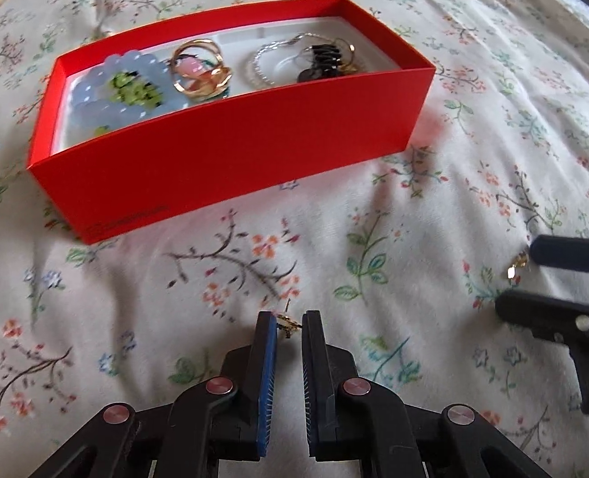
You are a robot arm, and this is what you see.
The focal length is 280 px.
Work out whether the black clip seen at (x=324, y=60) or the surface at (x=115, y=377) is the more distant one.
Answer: black clip seen at (x=324, y=60)
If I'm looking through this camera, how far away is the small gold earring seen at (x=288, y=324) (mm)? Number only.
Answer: 123
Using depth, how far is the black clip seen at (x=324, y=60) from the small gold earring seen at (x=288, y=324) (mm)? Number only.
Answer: 116
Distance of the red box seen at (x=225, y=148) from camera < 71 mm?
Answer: nope
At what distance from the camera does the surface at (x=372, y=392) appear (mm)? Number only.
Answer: 74
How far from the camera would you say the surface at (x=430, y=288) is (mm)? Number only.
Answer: 135
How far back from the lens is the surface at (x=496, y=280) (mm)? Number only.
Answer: 137
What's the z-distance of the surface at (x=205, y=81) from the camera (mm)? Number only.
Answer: 133
